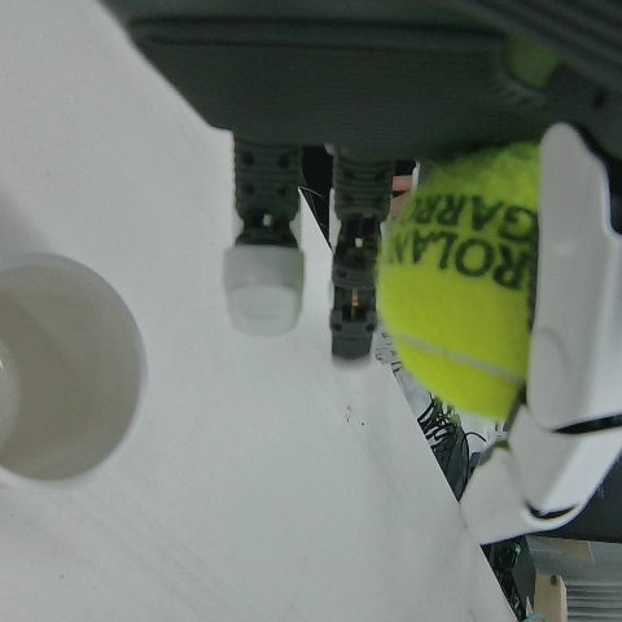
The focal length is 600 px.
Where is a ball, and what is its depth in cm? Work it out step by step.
Location: (464, 312)
Edges: (446, 401), (466, 157)
Apparent size = √((466 - 446)² + (401 - 157)²) = 245 px
Actual size ≈ 4.5 cm
Depth = focal length · actual size / apparent size = 600 · 4.5 / 245 = 11.0 cm
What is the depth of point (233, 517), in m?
0.470
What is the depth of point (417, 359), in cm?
11.4
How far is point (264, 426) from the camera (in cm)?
52.3
